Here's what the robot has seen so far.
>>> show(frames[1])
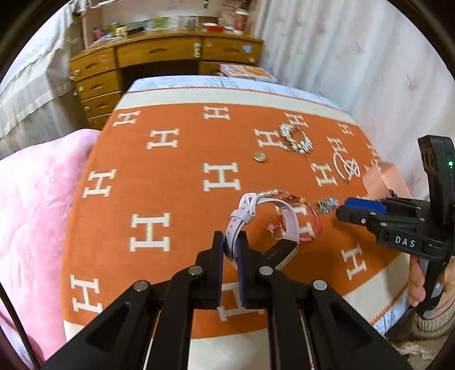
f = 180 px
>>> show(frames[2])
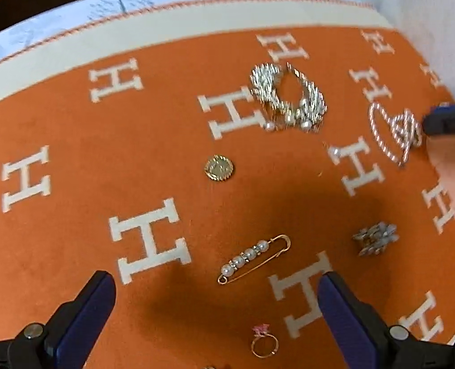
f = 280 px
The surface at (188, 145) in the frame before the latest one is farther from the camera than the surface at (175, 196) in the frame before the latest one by 46 mm.
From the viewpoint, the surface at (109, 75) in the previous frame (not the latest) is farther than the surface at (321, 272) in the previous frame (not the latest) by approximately 505 mm.
